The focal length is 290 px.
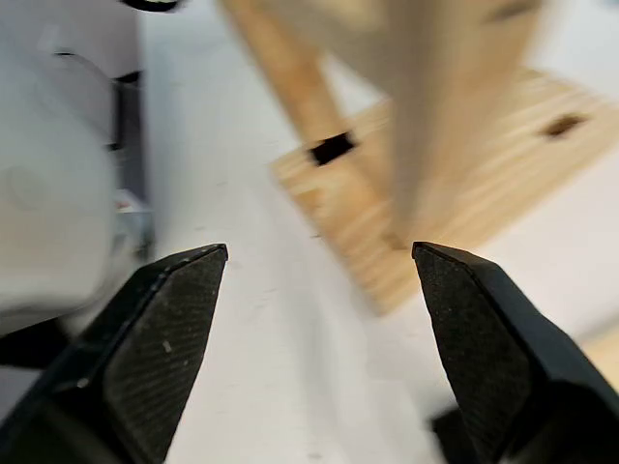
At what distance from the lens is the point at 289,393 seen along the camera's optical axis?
0.174 meters

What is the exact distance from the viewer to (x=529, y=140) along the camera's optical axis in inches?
8.48

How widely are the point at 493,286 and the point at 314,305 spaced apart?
14.4 cm

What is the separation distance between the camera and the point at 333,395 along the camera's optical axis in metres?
0.170

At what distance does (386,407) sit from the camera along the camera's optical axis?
162 millimetres

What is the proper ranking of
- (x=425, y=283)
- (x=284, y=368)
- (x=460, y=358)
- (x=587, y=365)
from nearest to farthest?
1. (x=587, y=365)
2. (x=460, y=358)
3. (x=425, y=283)
4. (x=284, y=368)

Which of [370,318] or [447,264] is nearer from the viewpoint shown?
[447,264]

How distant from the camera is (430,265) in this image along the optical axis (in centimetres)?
9.2

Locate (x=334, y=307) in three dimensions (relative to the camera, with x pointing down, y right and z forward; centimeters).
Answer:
(4.6, 1.2, 19.5)

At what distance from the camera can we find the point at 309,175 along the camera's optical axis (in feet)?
0.835

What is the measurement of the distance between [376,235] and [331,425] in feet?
0.402

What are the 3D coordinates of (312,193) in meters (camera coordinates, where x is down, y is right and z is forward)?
(-0.038, -0.003, 0.245)

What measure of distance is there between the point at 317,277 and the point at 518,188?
0.494 ft

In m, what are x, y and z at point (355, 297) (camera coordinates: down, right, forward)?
(0.039, 0.026, 0.196)

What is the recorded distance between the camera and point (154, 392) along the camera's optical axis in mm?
60

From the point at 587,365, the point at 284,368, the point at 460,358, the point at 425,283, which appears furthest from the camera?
the point at 284,368

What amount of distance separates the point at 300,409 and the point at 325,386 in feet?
0.062

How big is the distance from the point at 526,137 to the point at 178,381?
0.261m

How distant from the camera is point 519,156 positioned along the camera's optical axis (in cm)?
21.1

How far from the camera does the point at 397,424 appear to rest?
15.7 centimetres

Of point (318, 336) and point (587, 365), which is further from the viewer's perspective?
point (318, 336)

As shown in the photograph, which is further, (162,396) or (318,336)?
(318,336)

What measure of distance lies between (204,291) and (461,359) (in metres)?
0.071
